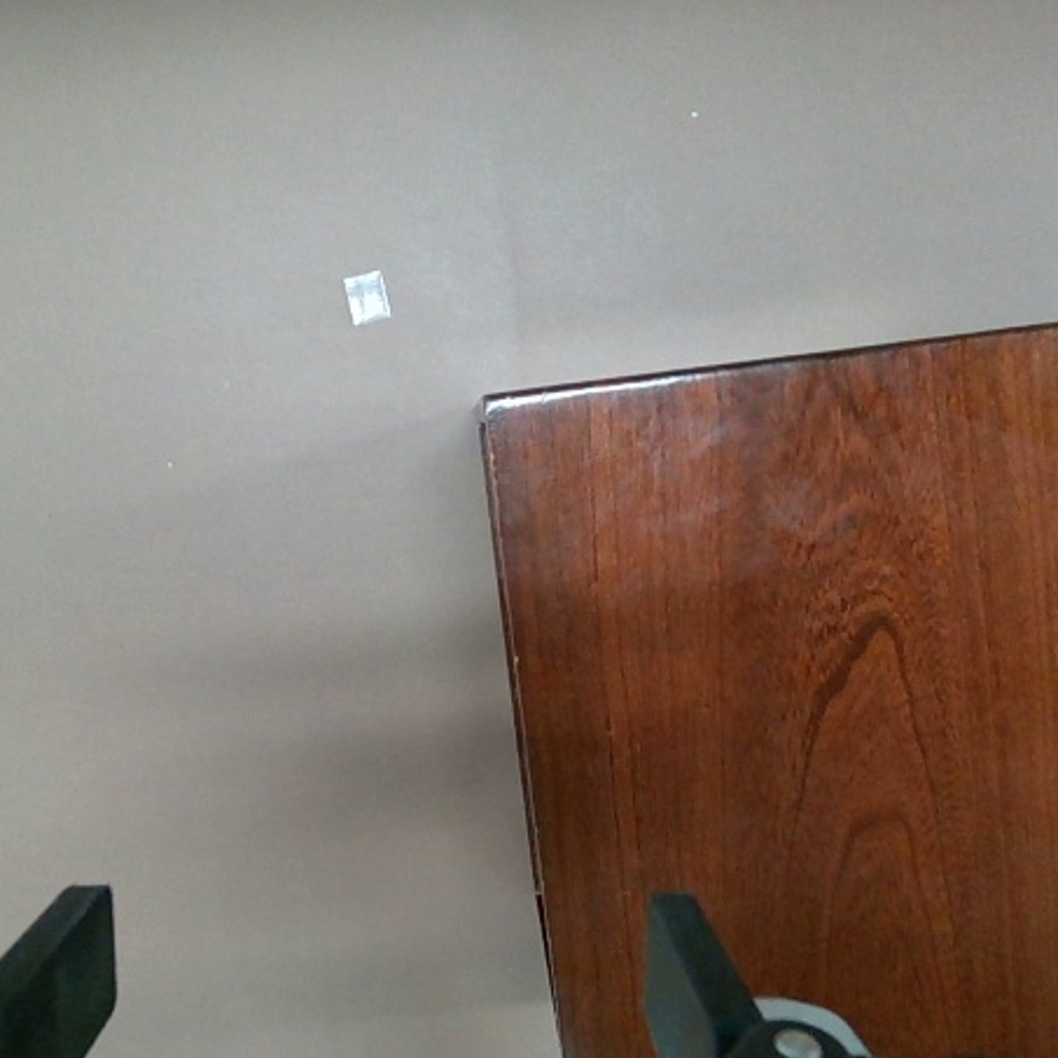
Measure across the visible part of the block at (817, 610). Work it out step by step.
True size ~ 31.4 cm
Edge pixels: (790, 357), (865, 1040)
Size in pixels = sqrt((865 - 790)**2 + (1040 - 357)**2) = 687 px
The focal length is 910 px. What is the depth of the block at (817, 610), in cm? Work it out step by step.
Depth = focal length * true size / size in pixels = 910 * 31.4 / 687 = 41.6 cm
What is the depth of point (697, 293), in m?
0.566
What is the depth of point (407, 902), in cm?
63.2
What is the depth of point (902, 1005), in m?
0.414
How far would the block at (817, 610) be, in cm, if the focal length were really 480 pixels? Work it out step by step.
Depth = focal length * true size / size in pixels = 480 * 31.4 / 687 = 21.9 cm
